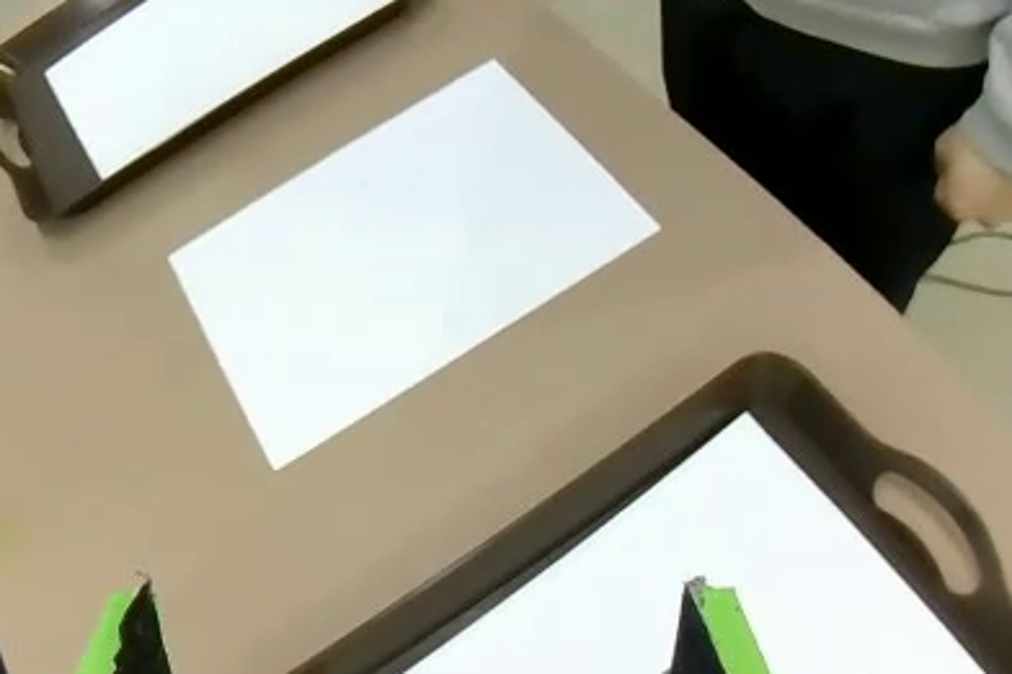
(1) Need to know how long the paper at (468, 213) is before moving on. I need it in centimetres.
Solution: ~29.5 centimetres
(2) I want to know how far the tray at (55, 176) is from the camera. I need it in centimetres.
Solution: ~77.0 centimetres
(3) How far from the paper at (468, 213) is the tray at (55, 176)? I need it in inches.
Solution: ~14.9 inches
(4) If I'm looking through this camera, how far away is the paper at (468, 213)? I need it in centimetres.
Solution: ~64.3 centimetres
